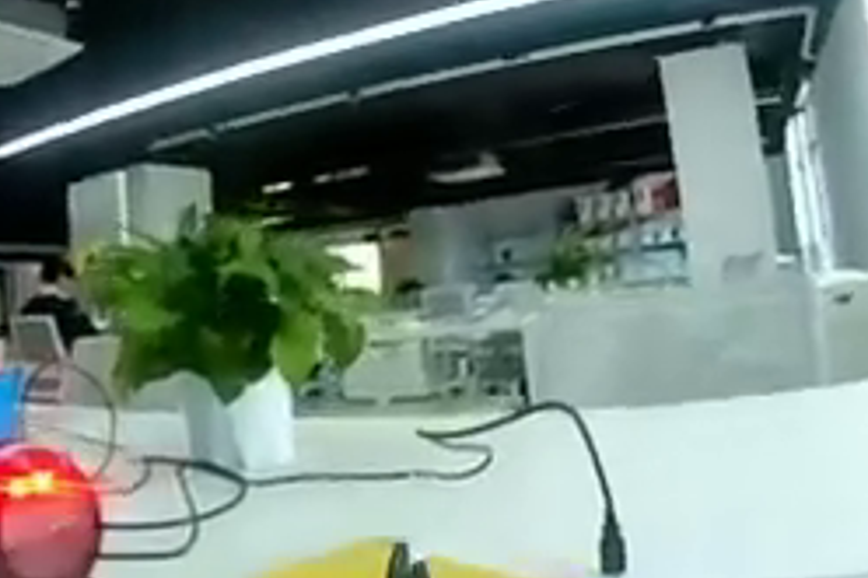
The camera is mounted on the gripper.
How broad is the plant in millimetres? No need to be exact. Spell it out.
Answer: two hundred eighteen millimetres
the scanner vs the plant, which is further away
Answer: the plant
